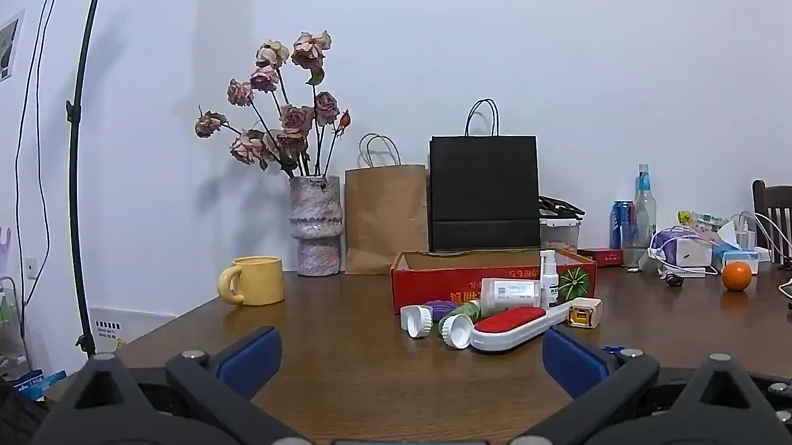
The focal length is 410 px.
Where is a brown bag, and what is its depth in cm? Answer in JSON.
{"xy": [386, 200], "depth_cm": 99.2}
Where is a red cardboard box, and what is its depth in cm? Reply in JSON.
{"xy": [420, 276], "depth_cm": 60.5}
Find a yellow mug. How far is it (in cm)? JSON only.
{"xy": [258, 279], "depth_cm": 67.3}
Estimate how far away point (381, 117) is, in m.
1.040
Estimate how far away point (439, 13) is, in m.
1.016
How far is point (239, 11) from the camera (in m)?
1.028
